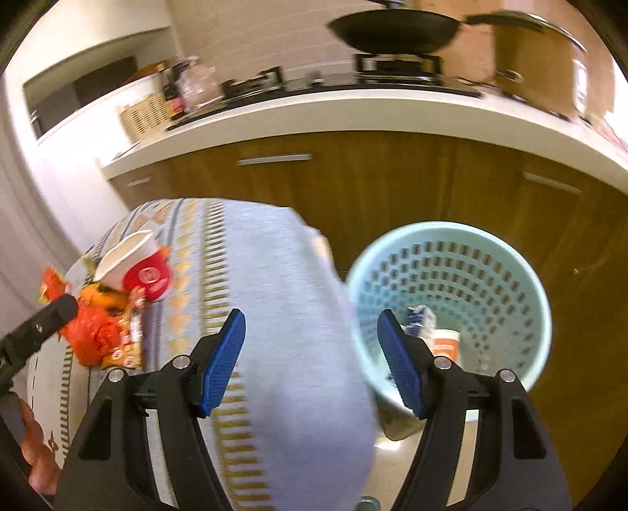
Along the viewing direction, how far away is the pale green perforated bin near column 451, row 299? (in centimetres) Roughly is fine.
39 centimetres
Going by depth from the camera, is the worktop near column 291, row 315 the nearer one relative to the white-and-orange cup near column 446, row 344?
Yes
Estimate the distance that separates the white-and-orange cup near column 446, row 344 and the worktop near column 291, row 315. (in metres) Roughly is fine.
0.35 metres
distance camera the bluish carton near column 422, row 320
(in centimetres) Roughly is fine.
39 centimetres
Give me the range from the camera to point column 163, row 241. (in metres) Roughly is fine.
0.31 metres
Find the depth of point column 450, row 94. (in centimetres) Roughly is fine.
27 centimetres
